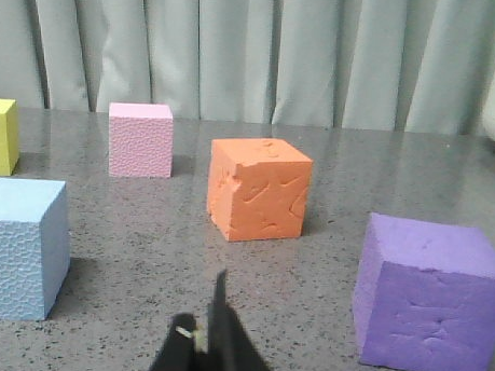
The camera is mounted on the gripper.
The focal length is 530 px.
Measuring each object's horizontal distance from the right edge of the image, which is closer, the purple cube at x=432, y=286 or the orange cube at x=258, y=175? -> The purple cube
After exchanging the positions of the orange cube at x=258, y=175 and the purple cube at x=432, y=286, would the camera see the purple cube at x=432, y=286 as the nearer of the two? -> No
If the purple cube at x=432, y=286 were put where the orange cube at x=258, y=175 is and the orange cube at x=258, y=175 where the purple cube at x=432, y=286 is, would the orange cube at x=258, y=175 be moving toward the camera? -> Yes
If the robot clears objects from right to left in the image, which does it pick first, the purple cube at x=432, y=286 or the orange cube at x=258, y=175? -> The purple cube
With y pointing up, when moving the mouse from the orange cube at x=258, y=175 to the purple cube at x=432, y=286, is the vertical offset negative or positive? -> Negative
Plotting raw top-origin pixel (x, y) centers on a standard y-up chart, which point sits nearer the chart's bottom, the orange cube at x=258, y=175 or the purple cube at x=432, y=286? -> The orange cube
